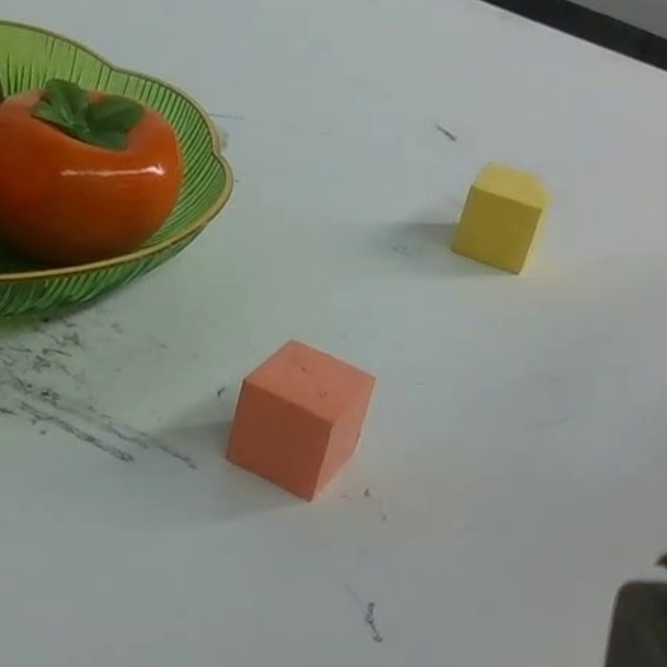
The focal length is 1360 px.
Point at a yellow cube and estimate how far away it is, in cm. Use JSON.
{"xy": [501, 216], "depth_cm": 66.4}
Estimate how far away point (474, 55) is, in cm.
95.6
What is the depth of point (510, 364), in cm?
60.1
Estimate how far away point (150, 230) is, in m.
0.555
